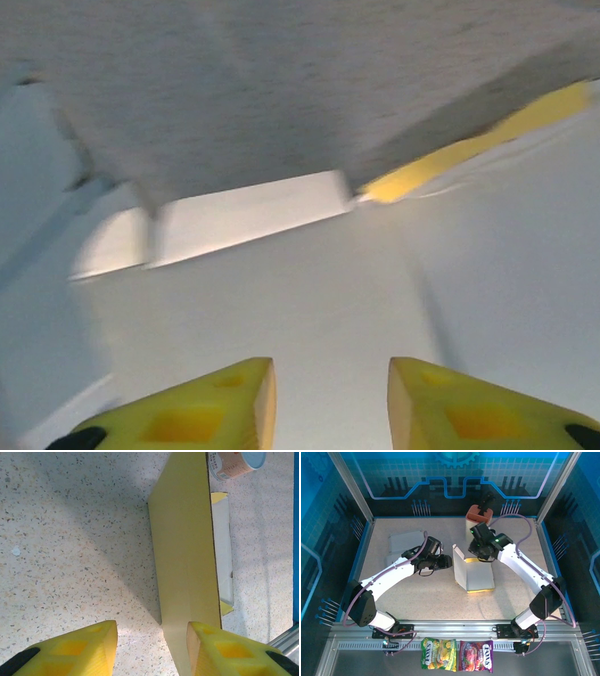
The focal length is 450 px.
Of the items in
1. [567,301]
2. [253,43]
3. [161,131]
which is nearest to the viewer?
[567,301]

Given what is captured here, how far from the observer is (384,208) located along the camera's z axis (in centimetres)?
29.6

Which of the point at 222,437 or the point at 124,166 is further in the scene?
the point at 124,166

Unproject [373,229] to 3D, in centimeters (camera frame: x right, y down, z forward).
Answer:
(4.9, 0.3, 30.0)

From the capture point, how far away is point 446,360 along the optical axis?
0.28 m

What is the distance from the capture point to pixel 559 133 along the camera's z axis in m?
0.25

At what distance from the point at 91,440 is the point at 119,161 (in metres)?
0.37

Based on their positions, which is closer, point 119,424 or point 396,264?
point 119,424

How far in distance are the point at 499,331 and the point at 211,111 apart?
0.858 ft

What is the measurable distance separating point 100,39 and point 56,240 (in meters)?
0.19

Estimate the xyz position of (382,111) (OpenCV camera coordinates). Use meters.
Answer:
(0.055, -0.075, 0.293)

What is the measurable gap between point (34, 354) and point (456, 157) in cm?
41.5

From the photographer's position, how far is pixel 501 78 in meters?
0.26

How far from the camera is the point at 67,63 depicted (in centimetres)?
42.5

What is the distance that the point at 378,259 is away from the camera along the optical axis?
0.30 meters

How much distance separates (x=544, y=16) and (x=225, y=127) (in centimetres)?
23.0

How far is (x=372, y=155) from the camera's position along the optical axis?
29.8 cm

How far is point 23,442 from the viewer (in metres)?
0.44

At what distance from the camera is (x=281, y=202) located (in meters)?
0.23

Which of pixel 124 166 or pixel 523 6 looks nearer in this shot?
pixel 523 6

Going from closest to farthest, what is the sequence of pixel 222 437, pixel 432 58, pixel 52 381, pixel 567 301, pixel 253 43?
pixel 222 437, pixel 567 301, pixel 432 58, pixel 253 43, pixel 52 381

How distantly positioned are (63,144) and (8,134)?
0.08 meters

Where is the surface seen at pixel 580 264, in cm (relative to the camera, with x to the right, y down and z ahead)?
(16.1, 2.3, 24.5)
